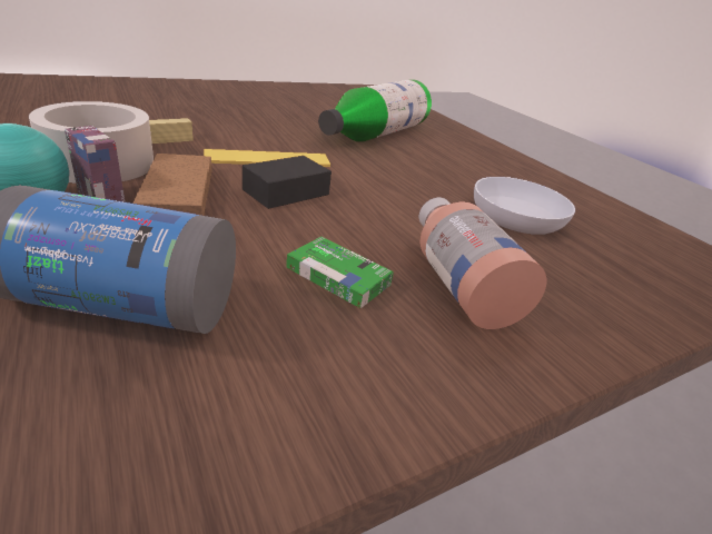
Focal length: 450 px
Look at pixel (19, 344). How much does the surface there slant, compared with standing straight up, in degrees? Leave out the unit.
90
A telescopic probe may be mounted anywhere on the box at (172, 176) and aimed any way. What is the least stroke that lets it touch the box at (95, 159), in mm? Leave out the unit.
12
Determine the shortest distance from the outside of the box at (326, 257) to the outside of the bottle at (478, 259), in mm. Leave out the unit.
32
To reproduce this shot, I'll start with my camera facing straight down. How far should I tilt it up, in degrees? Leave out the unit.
57
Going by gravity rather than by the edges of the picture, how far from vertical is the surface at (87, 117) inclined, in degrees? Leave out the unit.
0
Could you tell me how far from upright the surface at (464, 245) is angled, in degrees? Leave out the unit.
44
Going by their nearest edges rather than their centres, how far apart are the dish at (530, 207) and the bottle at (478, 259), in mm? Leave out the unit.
71
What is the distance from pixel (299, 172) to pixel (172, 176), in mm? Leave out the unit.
115
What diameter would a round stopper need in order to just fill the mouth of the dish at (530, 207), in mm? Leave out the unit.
100
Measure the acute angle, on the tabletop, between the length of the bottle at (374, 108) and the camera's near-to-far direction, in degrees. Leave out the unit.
30
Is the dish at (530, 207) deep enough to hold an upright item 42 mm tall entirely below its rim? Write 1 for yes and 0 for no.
0
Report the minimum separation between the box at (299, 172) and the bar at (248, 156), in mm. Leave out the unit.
37
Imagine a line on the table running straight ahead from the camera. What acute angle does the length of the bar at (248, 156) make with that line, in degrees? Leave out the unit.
71
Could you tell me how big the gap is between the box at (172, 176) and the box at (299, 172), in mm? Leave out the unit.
31
